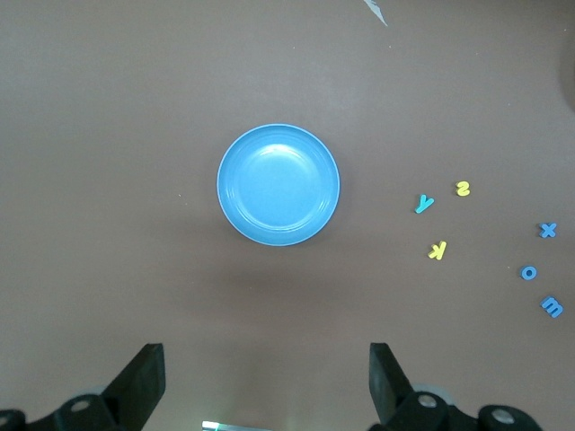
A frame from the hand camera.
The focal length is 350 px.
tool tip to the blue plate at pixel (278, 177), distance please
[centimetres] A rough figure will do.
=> 43 centimetres.
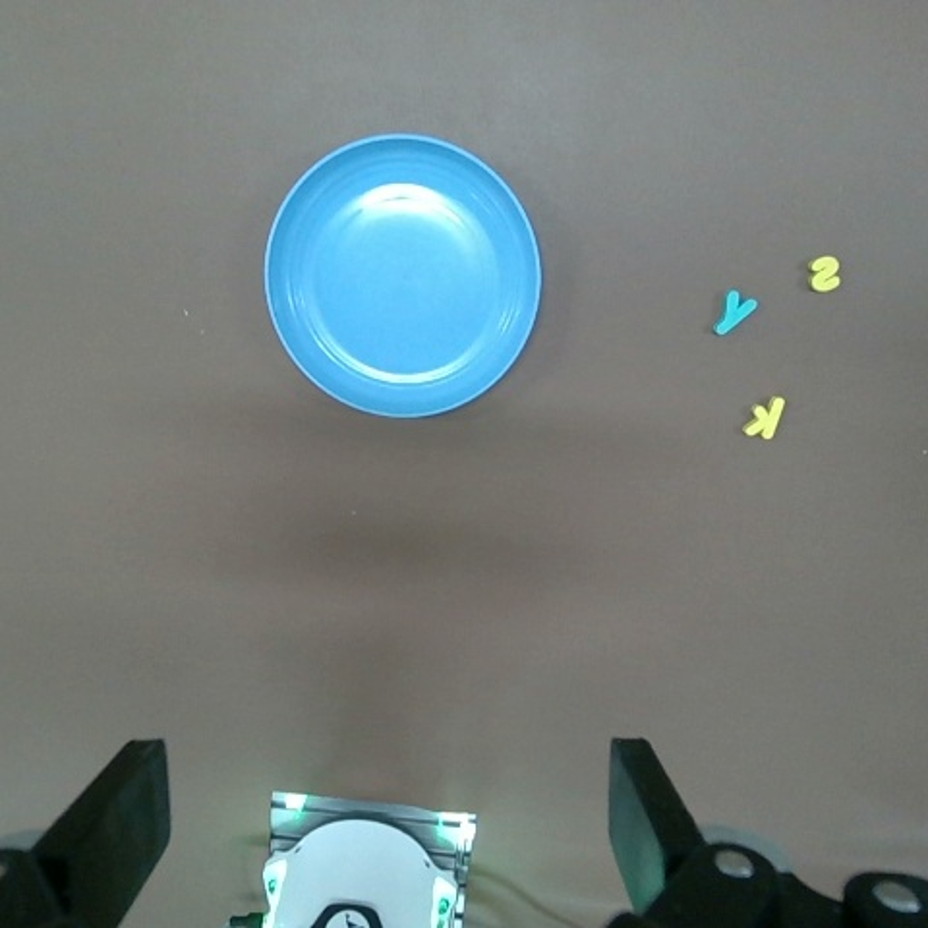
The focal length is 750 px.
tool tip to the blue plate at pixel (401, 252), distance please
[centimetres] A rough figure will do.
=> 44 centimetres.
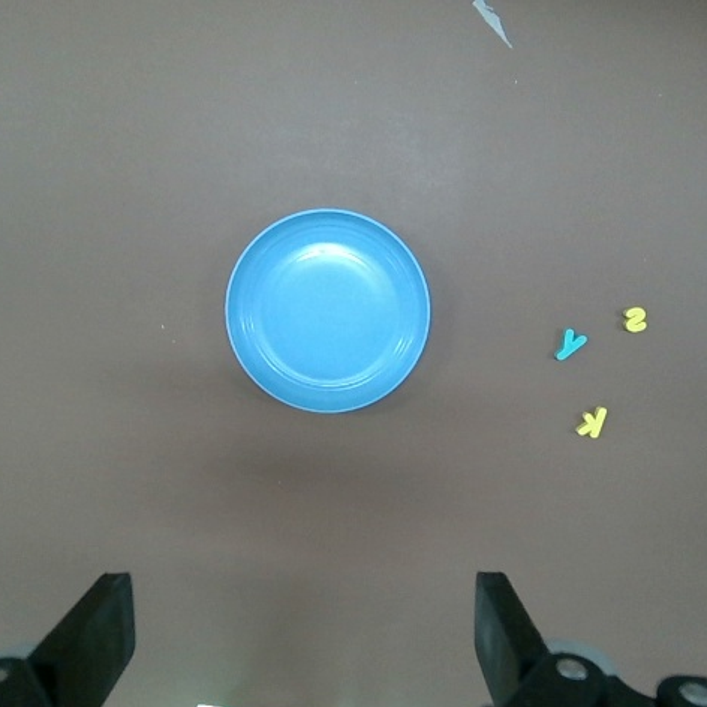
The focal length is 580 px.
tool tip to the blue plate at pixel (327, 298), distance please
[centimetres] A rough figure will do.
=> 43 centimetres.
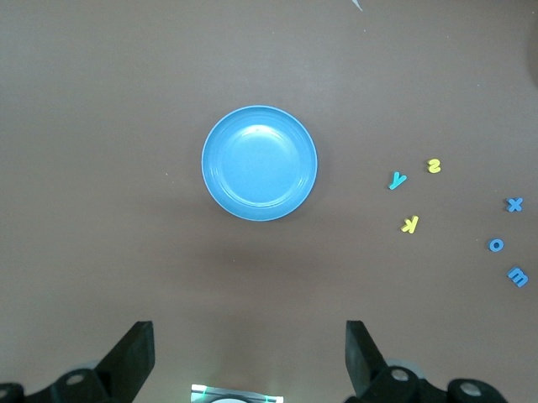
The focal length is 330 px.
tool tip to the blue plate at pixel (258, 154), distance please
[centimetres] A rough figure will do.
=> 43 centimetres.
